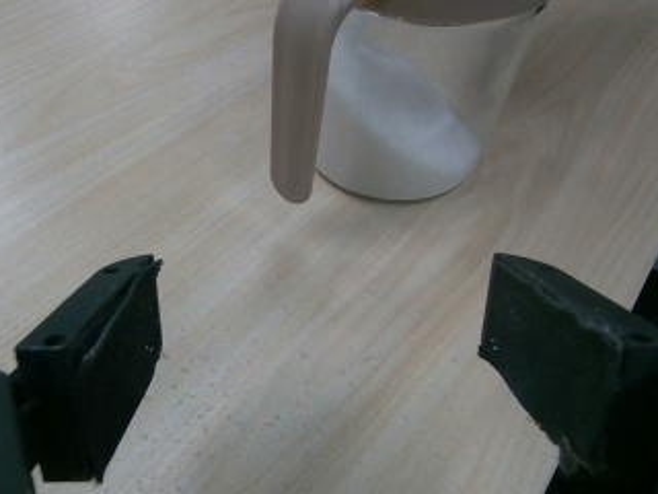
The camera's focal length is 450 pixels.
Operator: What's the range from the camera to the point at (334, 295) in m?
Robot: 0.162
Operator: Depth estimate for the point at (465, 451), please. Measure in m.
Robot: 0.135
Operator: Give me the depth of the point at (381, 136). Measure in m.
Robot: 0.169
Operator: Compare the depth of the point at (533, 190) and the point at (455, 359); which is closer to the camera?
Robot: point at (455, 359)
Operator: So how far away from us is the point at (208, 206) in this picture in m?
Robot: 0.181
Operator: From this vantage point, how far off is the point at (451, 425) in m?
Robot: 0.139
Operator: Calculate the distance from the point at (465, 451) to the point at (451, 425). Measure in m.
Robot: 0.008
